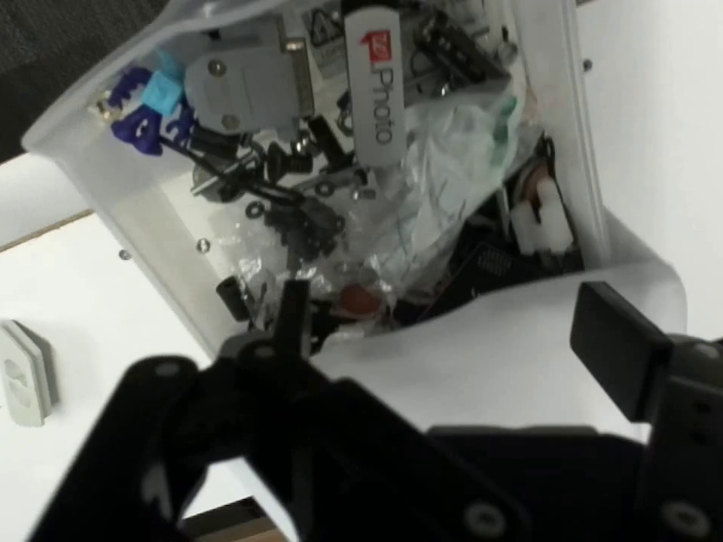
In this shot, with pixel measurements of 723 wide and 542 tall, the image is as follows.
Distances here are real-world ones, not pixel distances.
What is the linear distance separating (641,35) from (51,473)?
0.52m

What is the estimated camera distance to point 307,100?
0.18 metres

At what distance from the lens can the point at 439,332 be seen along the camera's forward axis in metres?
0.18

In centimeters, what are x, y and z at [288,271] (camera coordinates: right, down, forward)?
(-2.8, 0.0, 21.4)

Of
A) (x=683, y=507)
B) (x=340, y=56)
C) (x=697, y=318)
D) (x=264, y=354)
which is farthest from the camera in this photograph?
(x=697, y=318)

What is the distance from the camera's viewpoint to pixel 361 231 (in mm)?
212

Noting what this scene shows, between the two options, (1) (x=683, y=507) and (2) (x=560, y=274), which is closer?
(1) (x=683, y=507)

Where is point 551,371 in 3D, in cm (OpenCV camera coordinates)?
(6.7, 3.6, 19.7)

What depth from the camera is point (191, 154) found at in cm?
19.1

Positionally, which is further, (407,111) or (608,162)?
(608,162)

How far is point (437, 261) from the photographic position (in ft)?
0.73

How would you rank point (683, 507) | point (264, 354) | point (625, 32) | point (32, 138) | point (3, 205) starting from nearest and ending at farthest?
point (683, 507)
point (264, 354)
point (32, 138)
point (625, 32)
point (3, 205)

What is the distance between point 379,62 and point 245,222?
77 millimetres

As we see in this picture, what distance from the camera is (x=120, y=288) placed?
359 millimetres

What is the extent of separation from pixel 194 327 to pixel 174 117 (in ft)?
0.24

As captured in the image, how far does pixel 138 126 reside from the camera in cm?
18.3

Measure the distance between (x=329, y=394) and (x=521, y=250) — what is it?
13.7cm

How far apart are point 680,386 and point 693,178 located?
0.31 meters

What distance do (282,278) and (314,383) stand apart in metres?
0.12

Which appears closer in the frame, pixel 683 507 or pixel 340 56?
pixel 683 507

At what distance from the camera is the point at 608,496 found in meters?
0.08

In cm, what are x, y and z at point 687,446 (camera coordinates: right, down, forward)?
(4.9, 2.6, 8.4)

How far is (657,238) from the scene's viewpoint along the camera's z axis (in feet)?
1.25
